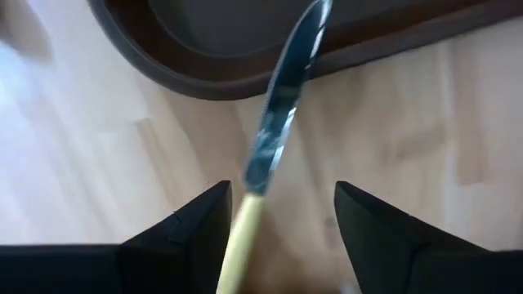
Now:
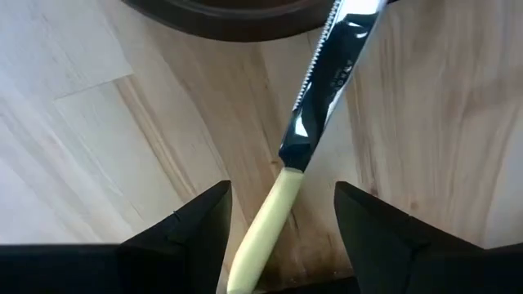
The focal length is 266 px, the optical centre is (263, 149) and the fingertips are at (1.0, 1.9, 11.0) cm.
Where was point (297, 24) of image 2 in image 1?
[257, 88]
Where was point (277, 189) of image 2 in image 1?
[243, 209]
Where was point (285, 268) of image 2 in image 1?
[260, 290]
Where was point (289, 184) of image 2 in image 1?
[253, 205]
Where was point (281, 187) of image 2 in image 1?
[247, 207]
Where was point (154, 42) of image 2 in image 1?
[164, 97]
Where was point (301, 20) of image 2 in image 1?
[259, 85]
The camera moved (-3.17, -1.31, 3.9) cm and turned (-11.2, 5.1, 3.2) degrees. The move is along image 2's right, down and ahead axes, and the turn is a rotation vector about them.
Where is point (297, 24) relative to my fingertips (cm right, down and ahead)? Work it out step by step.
In image 1: (257, 88)
Lens distortion: small
With the camera's turn undone = (257, 88) rotated by (11.2, -5.1, -3.2) degrees = (227, 30)
Shift in x = 227 − 297 = -70 px
Pixels from centre = 227 − 263 = -36 px
Depth = (focal length × move right − pixels from centre × move ahead) / shift = (266 × (-3.17) − (-36) × 3.9) / (-70) = (-843.22 − (-140.4)) / (-70) = -702.82 / (-70) = 10.0 cm
Right of the camera = (x − centre x) × depth / focal length = (297 − 263) × 10.0 / 266 = 1.3 cm
Down from the camera = (y − centre y) × depth / focal length = (24 − 149) × 10.0 / 266 = -4.7 cm
Offset = (right, down, depth) − fingertips = (1.3, -4.7, 10.0) − (1.0, 1.9, 11.0) = (0.3, -6.6, -1.0) cm
If I closed now, would that point be between the fingertips? no
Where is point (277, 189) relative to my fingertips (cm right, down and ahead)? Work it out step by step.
In image 1: (243, 209)
Lens distortion: small
With the camera's turn undone = (243, 209) rotated by (11.2, -5.1, -3.2) degrees = (222, 158)
Shift in x = 222 − 277 = -55 px
Pixels from centre = 222 − 263 = -41 px
Depth = (focal length × move right − pixels from centre × move ahead) / shift = (266 × (-3.17) − (-41) × 3.9) / (-55) = (-843.22 − (-159.9)) / (-55) = -683.32 / (-55) = 12.4 cm
Right of the camera = (x − centre x) × depth / focal length = (277 − 263) × 12.4 / 266 = 0.7 cm
Down from the camera = (y − centre y) × depth / focal length = (189 − 149) × 12.4 / 266 = 1.9 cm
Offset = (right, down, depth) − fingertips = (0.7, 1.9, 12.4) − (1.0, 1.9, 11.0) = (-0.3, 0.0, 1.4) cm
If I closed now, would that point be between the fingertips? maybe
